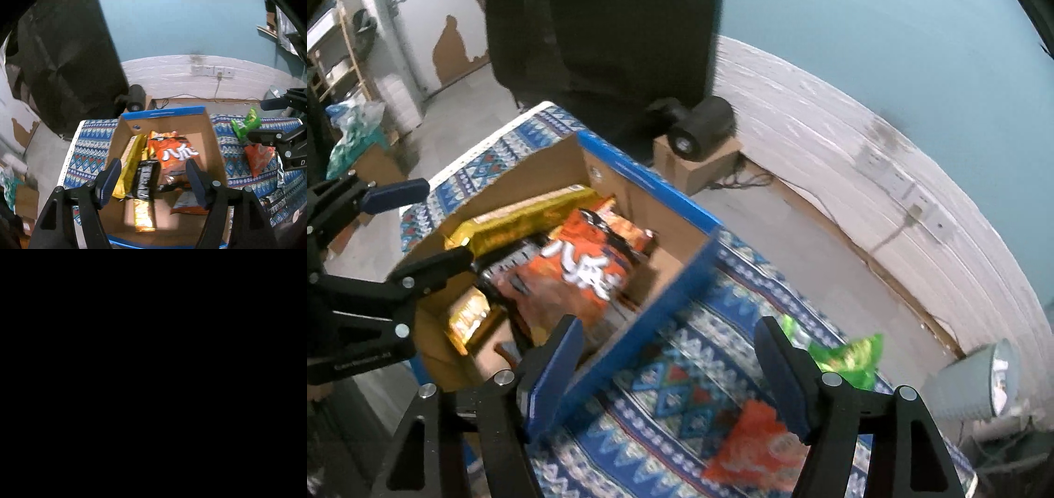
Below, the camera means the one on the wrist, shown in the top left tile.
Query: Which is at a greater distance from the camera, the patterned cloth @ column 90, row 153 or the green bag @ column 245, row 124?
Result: The patterned cloth is farther.
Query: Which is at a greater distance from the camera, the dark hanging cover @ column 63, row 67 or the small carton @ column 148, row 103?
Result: The small carton is farther.
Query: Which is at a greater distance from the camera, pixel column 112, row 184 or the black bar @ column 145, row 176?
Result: The black bar @ column 145, row 176 is farther.
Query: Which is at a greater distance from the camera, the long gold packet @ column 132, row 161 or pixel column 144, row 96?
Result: Pixel column 144, row 96 is farther.
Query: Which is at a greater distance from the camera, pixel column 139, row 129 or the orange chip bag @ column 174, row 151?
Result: Pixel column 139, row 129 is farther.
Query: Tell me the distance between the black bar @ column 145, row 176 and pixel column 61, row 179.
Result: They're about 35.3 centimetres apart.
